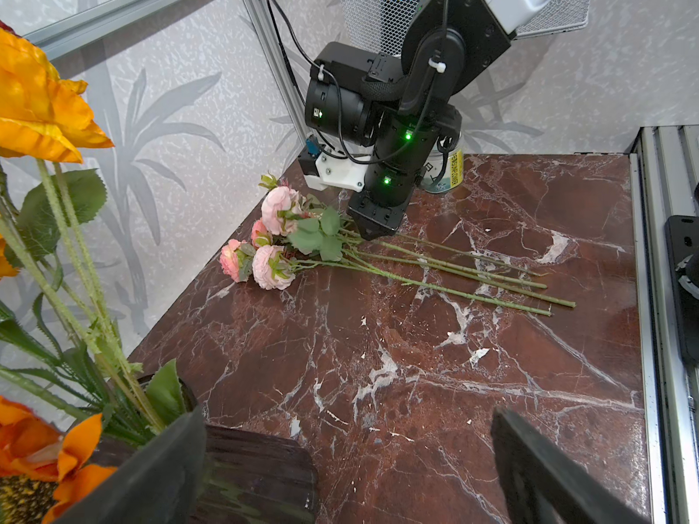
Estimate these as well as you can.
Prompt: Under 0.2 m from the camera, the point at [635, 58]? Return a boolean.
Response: False

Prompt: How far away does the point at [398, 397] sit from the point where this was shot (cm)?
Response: 35.9 cm, roughly.

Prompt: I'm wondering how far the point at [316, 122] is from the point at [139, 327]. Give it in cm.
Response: It's about 52.5 cm.

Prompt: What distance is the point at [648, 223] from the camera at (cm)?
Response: It's about 41.1 cm away.

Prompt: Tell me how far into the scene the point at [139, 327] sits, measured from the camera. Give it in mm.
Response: 561 mm, roughly.

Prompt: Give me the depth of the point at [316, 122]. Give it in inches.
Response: Maybe 11.0 in.

